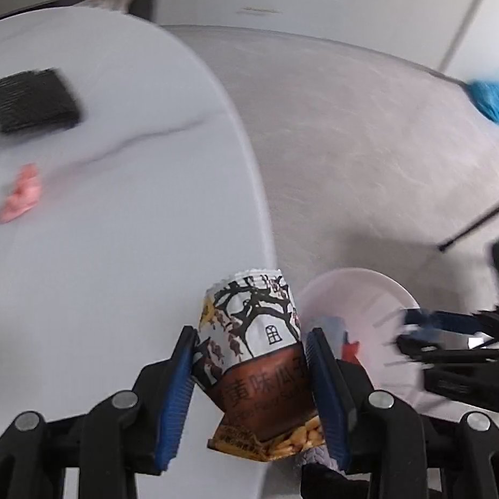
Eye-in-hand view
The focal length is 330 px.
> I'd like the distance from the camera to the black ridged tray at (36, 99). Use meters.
The camera is 0.271 meters from the black ridged tray at (36, 99).
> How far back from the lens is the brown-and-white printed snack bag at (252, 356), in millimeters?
I'd estimate 100 millimeters.
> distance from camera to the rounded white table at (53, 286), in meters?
Somewhere near 0.232 meters.
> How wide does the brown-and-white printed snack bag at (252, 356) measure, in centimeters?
About 3.7 centimeters.
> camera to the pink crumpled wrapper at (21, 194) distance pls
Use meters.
Roughly 0.245 meters.
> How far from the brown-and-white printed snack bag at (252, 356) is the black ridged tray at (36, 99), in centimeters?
About 35.2 centimeters, straight-line.
